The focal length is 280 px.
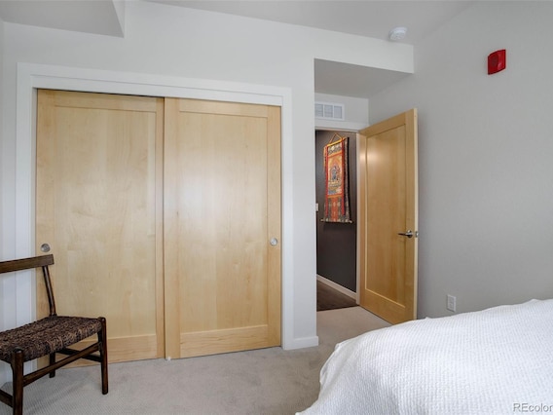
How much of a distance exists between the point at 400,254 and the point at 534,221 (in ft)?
3.32

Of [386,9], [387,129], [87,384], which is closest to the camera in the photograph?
[87,384]

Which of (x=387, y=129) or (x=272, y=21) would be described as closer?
(x=272, y=21)

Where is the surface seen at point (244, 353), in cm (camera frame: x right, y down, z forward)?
(-25, 111, 217)

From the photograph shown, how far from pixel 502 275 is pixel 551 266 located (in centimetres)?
29

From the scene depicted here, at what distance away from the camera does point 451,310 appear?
230 centimetres

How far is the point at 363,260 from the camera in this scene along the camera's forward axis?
10.5 ft

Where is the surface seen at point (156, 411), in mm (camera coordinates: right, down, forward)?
(-659, 1112, 1523)

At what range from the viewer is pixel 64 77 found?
1.81m

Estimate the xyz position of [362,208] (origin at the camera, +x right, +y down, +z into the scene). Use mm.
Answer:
(942, 16, 3186)

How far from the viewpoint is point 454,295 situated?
89.5 inches

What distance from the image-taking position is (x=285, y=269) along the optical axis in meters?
2.24

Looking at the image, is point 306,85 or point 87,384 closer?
point 87,384

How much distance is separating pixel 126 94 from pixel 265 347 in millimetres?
2146

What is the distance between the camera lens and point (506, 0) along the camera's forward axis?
1.87 m

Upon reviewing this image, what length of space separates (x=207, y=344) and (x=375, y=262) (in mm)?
1817

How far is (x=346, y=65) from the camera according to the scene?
2466 mm

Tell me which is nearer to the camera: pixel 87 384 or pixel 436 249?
pixel 87 384

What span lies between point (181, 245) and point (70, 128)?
1.10 m

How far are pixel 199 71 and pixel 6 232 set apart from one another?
1.66 metres

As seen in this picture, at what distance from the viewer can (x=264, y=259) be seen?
224 cm

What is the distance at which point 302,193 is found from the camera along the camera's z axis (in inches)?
89.8

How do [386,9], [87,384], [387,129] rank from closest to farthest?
[87,384], [386,9], [387,129]
